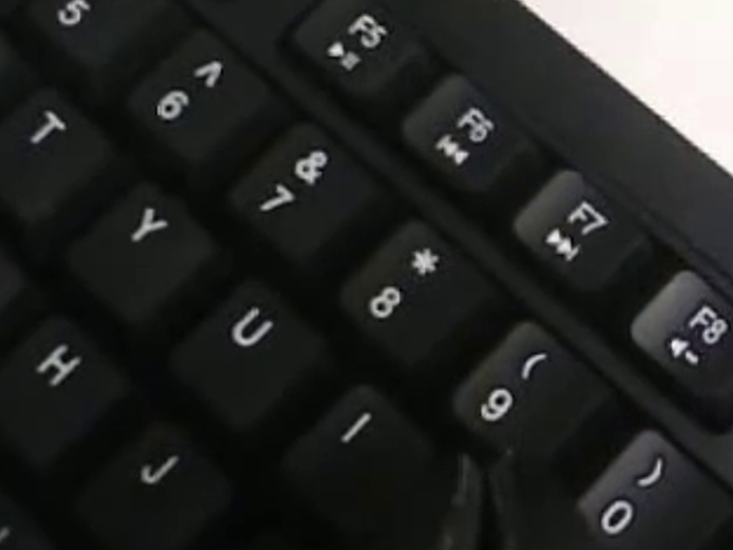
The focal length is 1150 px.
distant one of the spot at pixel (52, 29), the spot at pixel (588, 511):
The spot at pixel (52, 29)
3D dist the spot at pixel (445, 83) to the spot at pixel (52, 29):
2.1 in
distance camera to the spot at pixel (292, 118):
5.9 in
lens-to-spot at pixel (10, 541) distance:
5.5 in
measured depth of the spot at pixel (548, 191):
5.6 in
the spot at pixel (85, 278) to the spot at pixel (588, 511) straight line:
2.7 in
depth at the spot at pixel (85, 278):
5.8 in
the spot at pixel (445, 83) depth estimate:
5.8 in
